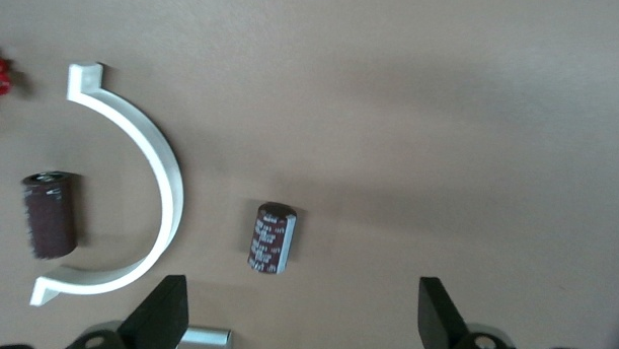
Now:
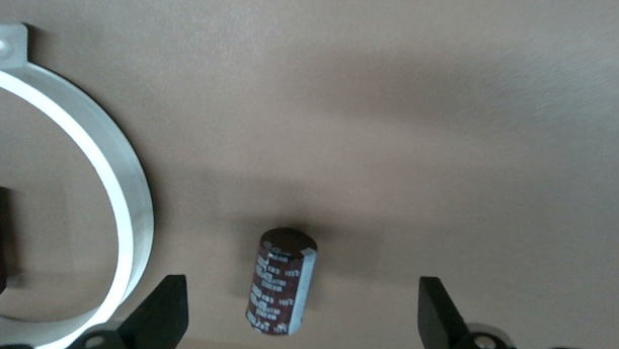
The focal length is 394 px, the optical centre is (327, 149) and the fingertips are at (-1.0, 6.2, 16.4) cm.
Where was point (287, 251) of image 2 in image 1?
[276, 215]
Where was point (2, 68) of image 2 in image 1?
[86, 92]
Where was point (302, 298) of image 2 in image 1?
[286, 249]
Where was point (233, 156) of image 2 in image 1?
[247, 148]
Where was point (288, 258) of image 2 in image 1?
[277, 220]
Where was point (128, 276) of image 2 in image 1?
[166, 238]
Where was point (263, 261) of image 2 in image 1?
[260, 222]
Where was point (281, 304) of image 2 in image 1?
[272, 252]
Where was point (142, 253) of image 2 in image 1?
[174, 220]
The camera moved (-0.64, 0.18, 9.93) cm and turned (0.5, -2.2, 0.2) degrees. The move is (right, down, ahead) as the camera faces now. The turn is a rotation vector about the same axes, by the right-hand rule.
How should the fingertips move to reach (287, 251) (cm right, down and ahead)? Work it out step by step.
Same point in image 1: (276, 215)
Lens distortion: small
Without the rotation = (276, 215) rotated by (-0.5, 2.2, -0.2) degrees = (291, 218)
Parallax in y = 218 - 251 = -33 px
Pixels from centre = 218 - 149 = 69 px
Depth = (focal length * move down - pixels from centre * move ahead) / parallax = (394 * 0.18 - 69 * 9.93) / (-33) = (70.92 - 685.17) / (-33) = -614.25 / (-33) = 18.6 cm
Right of the camera = (x - centre x) * depth / focal length = (287 - 327) * 18.6 / 394 = -1.9 cm
Down from the camera = (y - centre y) * depth / focal length = (251 - 149) * 18.6 / 394 = 4.8 cm
From the fingertips = (right, down, depth) - fingertips = (-1.9, 4.8, 18.6) - (-1.0, 6.2, 16.4) = (-0.9, -1.4, 2.2) cm
Between the fingers? no
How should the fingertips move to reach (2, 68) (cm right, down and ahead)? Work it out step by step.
Same point in image 1: (86, 92)
Lens distortion: small
Without the rotation = (86, 92) rotated by (-0.5, 2.2, -0.2) degrees = (106, 98)
Parallax in x = 106 - 2 = 104 px
Pixels from centre = 106 - 327 = -221 px
Depth = (focal length * move right - pixels from centre * move ahead) / parallax = (394 * (-0.64) - (-221) * 9.93) / 104 = (-252.16 - (-2194.53)) / 104 = 1942.37 / 104 = 18.7 cm
Right of the camera ≈ -15.6 cm
Down from the camera ≈ -3.9 cm
From the fingertips = (right, down, depth) - fingertips = (-15.6, -3.9, 18.7) - (-1.0, 6.2, 16.4) = (-14.6, -10.1, 2.3) cm
Between the fingers? no
